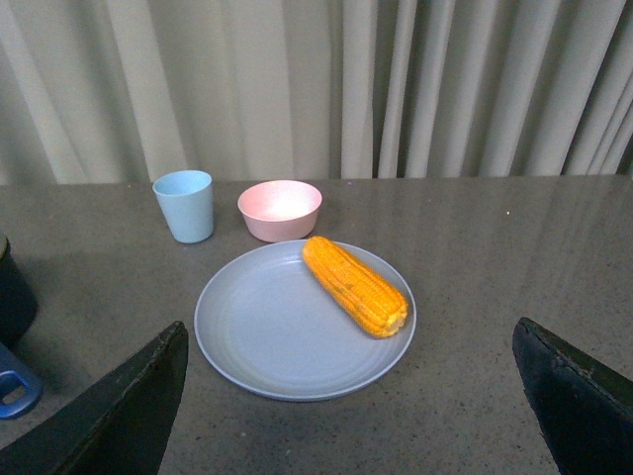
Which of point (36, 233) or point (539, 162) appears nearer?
point (36, 233)

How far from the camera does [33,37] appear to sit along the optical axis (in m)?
0.572

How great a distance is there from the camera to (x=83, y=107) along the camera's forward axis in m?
0.644

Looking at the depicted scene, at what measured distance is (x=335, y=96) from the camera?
0.671 m

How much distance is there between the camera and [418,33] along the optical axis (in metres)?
0.600

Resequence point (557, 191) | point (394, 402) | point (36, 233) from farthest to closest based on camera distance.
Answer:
1. point (557, 191)
2. point (36, 233)
3. point (394, 402)

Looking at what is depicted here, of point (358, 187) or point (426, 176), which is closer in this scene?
point (358, 187)

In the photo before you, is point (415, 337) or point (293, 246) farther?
point (293, 246)

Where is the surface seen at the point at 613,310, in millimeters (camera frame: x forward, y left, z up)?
(438, -333, -76)

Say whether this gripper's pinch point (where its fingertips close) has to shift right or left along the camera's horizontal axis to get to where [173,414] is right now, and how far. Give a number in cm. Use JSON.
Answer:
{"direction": "left", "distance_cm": 4.1}

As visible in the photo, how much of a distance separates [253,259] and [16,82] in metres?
0.518

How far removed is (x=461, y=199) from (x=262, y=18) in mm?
419

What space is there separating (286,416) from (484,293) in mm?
271

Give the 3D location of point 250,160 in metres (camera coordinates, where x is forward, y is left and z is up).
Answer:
(0.714, 0.120, 0.147)

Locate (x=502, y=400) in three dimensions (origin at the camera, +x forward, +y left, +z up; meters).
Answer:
(0.343, -0.164, -0.139)

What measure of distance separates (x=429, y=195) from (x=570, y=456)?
61.9cm

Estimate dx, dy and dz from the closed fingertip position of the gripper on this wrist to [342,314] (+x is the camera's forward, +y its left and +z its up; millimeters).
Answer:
(325, -20, -55)

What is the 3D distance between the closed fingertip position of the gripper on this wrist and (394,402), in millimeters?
275

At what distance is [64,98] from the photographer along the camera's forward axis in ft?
2.065

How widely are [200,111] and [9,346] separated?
0.449 m

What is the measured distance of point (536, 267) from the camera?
504 millimetres

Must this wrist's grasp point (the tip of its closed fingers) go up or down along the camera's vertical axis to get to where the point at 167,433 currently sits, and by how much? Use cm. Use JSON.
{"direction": "down", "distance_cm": 2.1}

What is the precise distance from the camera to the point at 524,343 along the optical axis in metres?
0.095

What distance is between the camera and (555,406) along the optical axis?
8.4 cm

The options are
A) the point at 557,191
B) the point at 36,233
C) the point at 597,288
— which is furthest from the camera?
the point at 557,191

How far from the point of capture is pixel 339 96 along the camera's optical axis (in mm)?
668

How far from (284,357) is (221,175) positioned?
46.5cm
